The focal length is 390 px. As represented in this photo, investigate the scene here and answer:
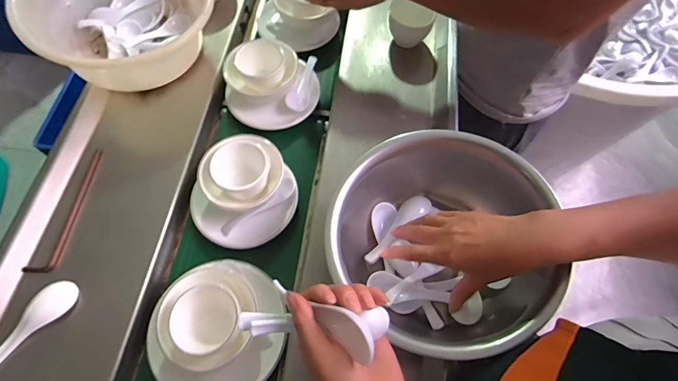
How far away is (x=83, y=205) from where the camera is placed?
0.544 meters

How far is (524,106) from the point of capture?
68.5cm

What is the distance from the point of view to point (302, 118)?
2.054 ft

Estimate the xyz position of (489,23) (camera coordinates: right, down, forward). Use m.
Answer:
(0.200, -0.223, 0.519)

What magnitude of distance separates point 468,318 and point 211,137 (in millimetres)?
465

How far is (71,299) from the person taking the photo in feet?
1.562

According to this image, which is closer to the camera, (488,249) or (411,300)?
(488,249)

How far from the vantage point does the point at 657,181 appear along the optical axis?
1.556 metres

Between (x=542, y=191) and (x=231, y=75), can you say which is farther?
(x=231, y=75)

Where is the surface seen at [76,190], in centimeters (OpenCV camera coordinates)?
(-36.9, 0.0, 54.7)

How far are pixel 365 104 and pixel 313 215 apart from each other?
19.8 cm

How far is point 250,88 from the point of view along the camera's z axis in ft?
2.007

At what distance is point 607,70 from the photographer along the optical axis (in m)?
0.873

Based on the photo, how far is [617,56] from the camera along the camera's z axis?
86.7 centimetres

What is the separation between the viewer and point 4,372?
0.494 meters

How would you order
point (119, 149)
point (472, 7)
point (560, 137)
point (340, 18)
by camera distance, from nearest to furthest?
1. point (472, 7)
2. point (119, 149)
3. point (340, 18)
4. point (560, 137)

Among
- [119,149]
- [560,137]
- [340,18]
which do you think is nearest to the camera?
[119,149]

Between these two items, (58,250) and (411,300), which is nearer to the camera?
(411,300)

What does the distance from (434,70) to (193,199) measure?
1.416 ft

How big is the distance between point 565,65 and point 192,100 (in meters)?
0.605

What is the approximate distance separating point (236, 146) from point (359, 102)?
205 millimetres

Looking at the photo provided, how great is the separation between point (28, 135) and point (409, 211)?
6.049 ft

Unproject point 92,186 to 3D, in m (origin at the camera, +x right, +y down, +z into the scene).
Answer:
(-0.352, -0.006, 0.557)
